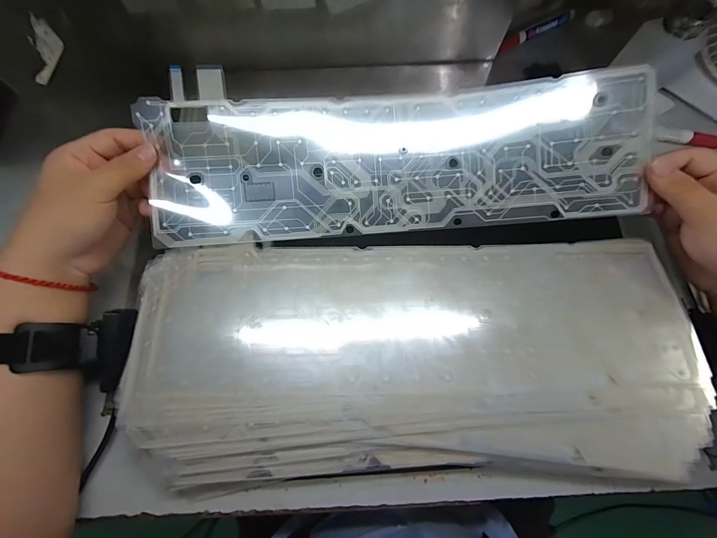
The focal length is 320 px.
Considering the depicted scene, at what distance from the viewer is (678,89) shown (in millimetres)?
419

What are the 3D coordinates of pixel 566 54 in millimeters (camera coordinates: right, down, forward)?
(302, -311, 464)

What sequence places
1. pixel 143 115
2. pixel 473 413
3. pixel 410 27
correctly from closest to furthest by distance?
pixel 473 413 → pixel 143 115 → pixel 410 27

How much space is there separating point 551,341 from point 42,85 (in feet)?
1.59

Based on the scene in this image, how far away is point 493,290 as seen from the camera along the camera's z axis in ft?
0.90

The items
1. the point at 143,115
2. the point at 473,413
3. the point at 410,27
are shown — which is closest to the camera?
the point at 473,413

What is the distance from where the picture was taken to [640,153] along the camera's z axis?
27.1 cm

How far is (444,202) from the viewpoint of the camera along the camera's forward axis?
30.2 cm

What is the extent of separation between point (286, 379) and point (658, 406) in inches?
11.39

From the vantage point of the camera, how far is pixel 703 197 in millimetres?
247

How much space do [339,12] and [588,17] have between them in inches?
15.22

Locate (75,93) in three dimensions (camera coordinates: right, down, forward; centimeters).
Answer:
(-28.1, -17.4, 31.9)

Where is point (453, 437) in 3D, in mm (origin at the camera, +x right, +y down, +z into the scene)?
(71, 127, 241)

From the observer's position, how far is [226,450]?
0.24m

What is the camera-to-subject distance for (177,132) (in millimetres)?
273

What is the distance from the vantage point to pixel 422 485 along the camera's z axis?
0.931 feet

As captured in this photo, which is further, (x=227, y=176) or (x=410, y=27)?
(x=410, y=27)

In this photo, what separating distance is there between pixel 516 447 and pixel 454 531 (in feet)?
0.78

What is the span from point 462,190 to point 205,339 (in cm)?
25.8

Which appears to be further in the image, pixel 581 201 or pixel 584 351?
pixel 581 201

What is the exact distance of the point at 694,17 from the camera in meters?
0.35
